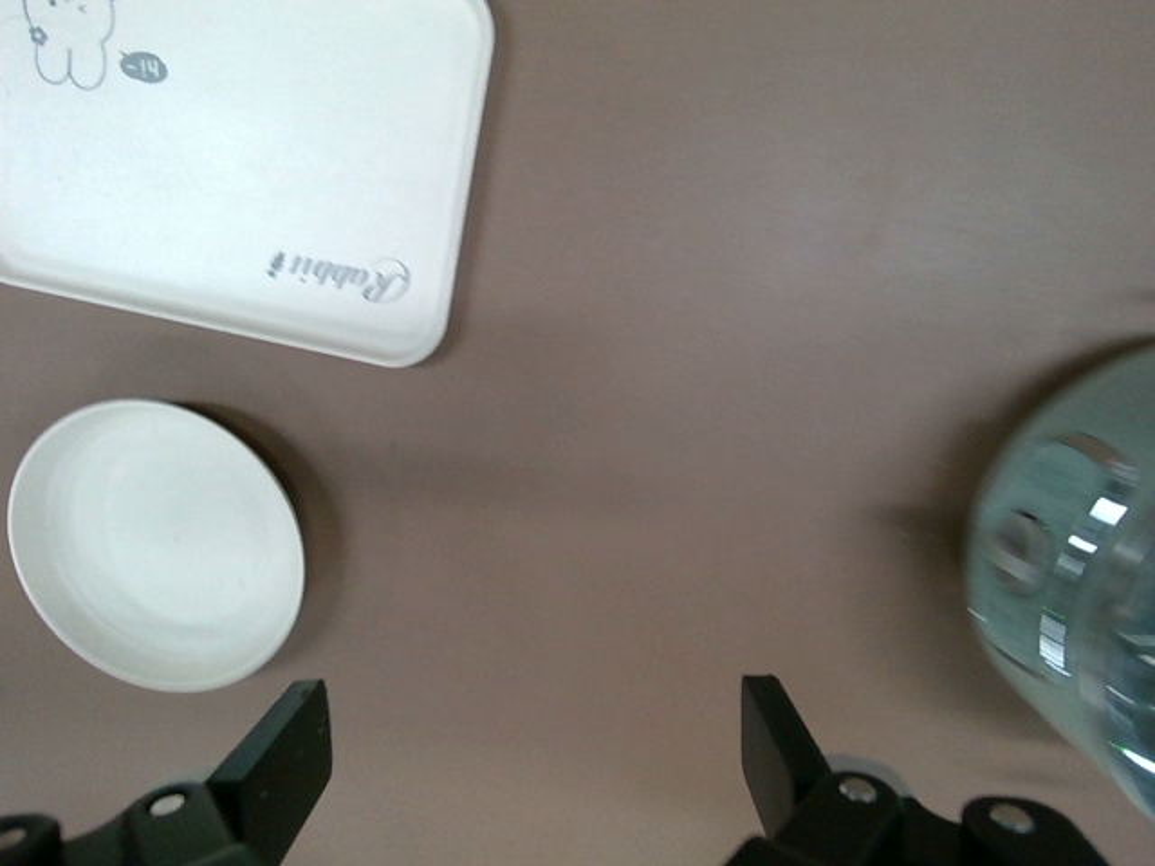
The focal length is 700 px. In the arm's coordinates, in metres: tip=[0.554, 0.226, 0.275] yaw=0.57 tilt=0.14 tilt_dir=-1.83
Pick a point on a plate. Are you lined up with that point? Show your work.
Plate: at (154, 536)
Spot straight below the gripper: (604, 439)
Offset right in the image ~ -0.306 m
Offset up in the image ~ -0.068 m
Image right, in the arm's axes = (cos(yaw), sin(yaw)) = (cos(0.57), sin(0.57)) = (0.842, 0.540)
Image up, in the arm's axes = (-sin(yaw), cos(yaw)) = (-0.540, 0.842)
Move = offset right * image right + offset up * image up = -0.306 * (0.842, 0.540) + (-0.068) * (-0.540, 0.842) = (-0.221, -0.222) m
Goal = tip + move = (0.554, 0.226) + (-0.221, -0.222) = (0.333, 0.004) m
Length of the move = sqrt((-0.221)**2 + (-0.222)**2) = 0.313 m
Lined up (within 0.02 m)? 0.313 >= 0.02, so no
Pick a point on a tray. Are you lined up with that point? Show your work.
Tray: at (239, 166)
Spot straight below the gripper: (604, 439)
Offset right in the image ~ -0.214 m
Offset up in the image ~ 0.166 m
Image right, in the arm's axes = (cos(yaw), sin(yaw)) = (cos(0.57), sin(0.57)) = (0.842, 0.540)
Image up, in the arm's axes = (-sin(yaw), cos(yaw)) = (-0.540, 0.842)
Move = offset right * image right + offset up * image up = -0.214 * (0.842, 0.540) + 0.166 * (-0.540, 0.842) = (-0.270, 0.024) m
Goal = tip + move = (0.554, 0.226) + (-0.270, 0.024) = (0.284, 0.250) m
Length of the move = sqrt((-0.270)**2 + 0.024**2) = 0.271 m
Lined up (within 0.02 m)? 0.271 >= 0.02, so no
